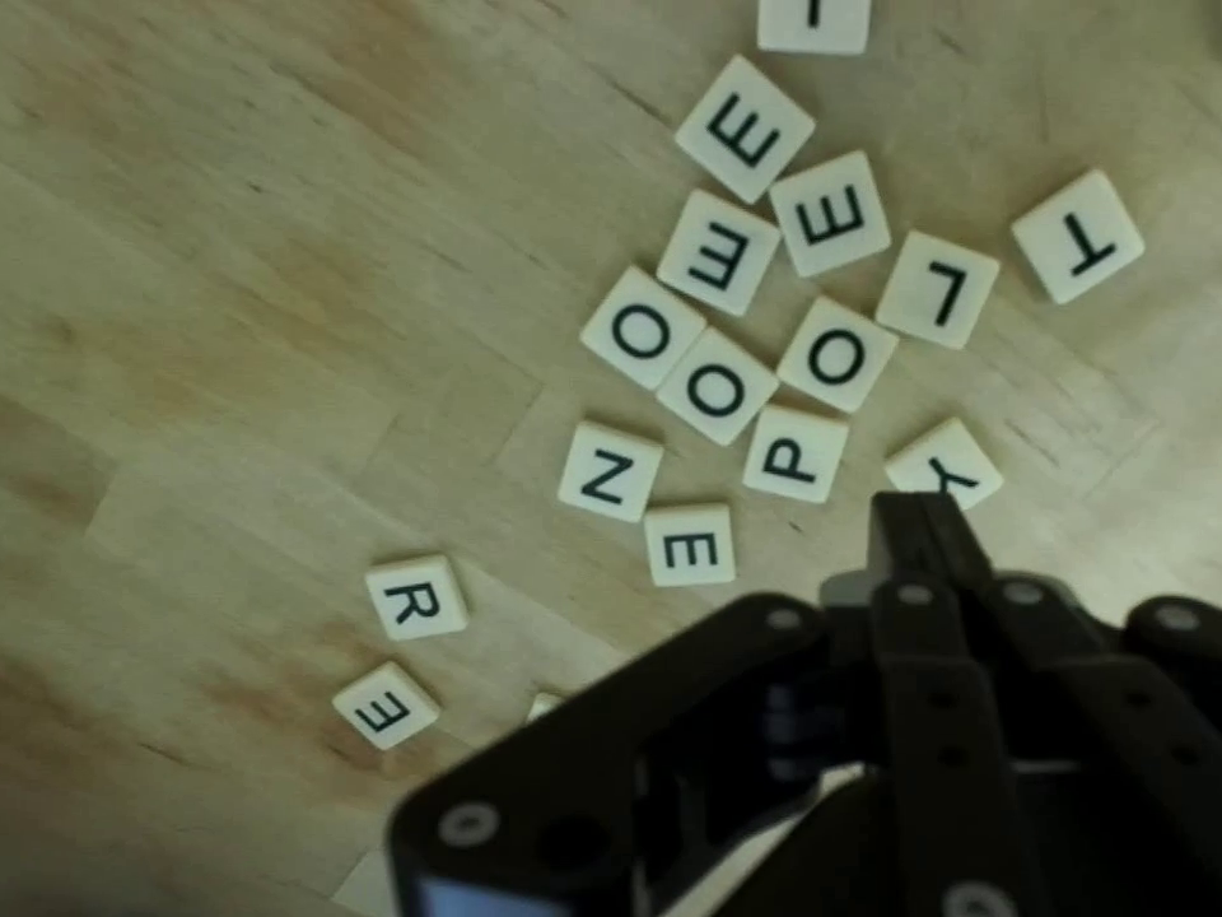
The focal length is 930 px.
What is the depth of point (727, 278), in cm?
17.8
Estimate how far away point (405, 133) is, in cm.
17.1
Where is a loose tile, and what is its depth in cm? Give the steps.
Position in the image: (716, 386)
Edge pixels: (690, 425), (745, 351)
Size in pixels = sqrt((745 - 690)^2 + (425 - 351)^2) = 92 px
Actual size ≈ 1.9 cm
Distance = focal length * actual size / size in pixels = 930 * 1.9 / 92 = 19.2 cm
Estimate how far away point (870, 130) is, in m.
0.170
